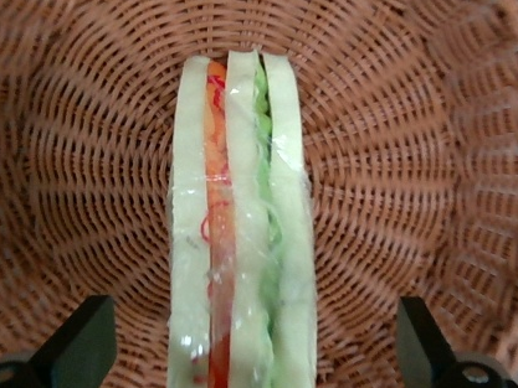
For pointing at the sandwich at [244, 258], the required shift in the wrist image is up.
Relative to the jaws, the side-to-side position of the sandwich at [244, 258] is 0.005 meters to the left.
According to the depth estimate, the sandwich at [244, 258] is 0.158 meters from the camera.
